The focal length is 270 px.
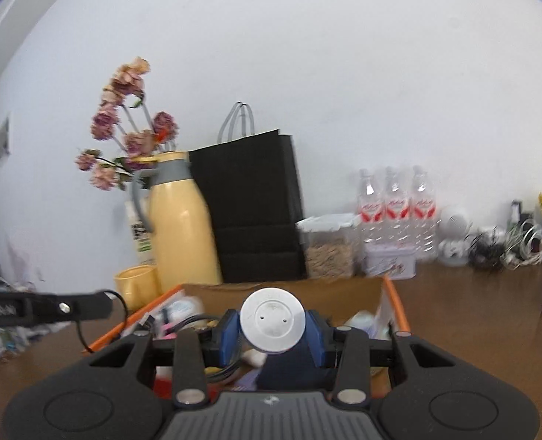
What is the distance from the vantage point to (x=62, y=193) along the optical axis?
40.03 inches

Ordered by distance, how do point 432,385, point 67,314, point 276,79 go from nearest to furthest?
point 432,385, point 67,314, point 276,79

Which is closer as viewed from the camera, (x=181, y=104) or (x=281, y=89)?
(x=281, y=89)

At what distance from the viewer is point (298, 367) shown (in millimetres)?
206

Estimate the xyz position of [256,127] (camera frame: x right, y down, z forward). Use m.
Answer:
(-0.039, -0.245, 0.694)

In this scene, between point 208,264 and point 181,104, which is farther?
point 181,104

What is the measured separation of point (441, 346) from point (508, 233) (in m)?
0.428

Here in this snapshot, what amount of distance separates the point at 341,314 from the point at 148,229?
39.1 centimetres

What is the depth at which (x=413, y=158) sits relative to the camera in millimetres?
584

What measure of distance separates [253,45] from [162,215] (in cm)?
52.7

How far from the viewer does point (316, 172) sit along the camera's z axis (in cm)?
66.4

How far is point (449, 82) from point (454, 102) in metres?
0.057

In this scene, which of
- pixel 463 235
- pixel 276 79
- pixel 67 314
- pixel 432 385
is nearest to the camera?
pixel 432 385

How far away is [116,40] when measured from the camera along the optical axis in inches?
31.63

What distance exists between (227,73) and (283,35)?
0.190 m

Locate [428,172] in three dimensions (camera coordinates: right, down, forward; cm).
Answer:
(37.5, -12.5, 57.7)

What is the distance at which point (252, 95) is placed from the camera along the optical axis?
0.682m

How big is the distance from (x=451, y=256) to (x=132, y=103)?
1.053 m

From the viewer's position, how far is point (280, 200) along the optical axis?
583 millimetres

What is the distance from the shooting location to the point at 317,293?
1.257 feet

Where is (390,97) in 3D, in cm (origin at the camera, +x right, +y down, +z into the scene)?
(28.7, -30.6, 57.6)

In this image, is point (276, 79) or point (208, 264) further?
point (276, 79)

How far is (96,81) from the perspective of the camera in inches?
33.93
